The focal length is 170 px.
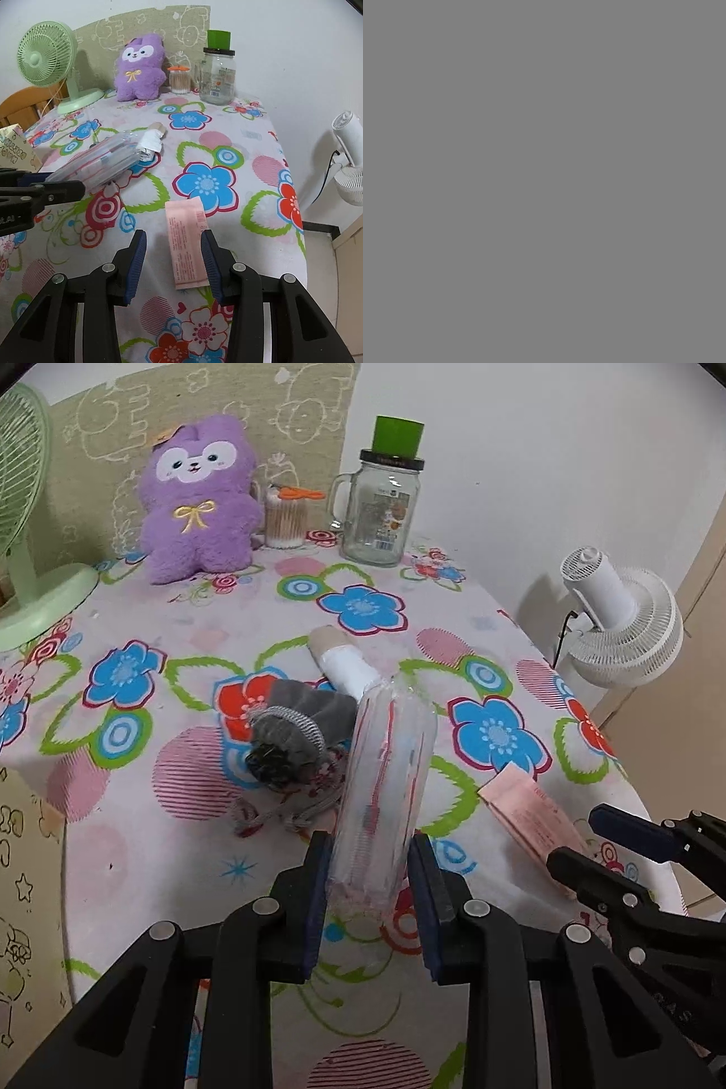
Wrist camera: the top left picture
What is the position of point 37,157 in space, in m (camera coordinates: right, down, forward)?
(-0.253, -0.048, 0.223)

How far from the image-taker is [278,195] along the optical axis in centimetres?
19.3

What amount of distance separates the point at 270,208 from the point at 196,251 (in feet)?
0.332

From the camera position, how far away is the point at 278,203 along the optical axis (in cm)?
18.5

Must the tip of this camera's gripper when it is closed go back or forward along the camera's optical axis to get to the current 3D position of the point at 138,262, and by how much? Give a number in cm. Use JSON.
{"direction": "back", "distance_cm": 3.7}

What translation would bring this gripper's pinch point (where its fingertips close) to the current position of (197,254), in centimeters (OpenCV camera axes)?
(2.0, 2.2, 1.9)

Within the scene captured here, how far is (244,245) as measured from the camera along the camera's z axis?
5.95 inches

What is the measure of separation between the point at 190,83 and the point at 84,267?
486 mm

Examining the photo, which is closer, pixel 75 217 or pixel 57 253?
pixel 57 253

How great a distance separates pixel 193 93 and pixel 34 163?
16.53 inches

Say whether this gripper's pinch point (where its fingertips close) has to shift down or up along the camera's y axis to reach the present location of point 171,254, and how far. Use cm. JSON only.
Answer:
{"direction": "down", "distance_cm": 2.2}

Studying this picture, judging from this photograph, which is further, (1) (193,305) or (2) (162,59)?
(2) (162,59)

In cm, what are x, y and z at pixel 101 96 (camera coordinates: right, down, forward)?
(-25.2, -27.9, 46.2)

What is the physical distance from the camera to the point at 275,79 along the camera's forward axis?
396 mm

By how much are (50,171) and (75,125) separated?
0.160 meters

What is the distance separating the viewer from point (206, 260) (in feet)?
0.327

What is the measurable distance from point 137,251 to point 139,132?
0.244m

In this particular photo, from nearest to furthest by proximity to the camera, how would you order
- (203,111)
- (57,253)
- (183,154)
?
(57,253) → (183,154) → (203,111)

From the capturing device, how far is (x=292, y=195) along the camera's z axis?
0.633 feet

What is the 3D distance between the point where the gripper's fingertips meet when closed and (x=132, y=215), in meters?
0.068

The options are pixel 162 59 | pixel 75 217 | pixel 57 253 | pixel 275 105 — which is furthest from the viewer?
pixel 275 105

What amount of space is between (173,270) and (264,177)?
16.5cm

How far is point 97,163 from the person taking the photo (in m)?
0.151

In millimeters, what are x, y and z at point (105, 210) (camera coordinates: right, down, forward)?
(-86, 31, 179)

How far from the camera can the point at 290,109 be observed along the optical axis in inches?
17.60

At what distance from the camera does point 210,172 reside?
0.218 m

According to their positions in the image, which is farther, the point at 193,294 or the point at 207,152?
the point at 207,152
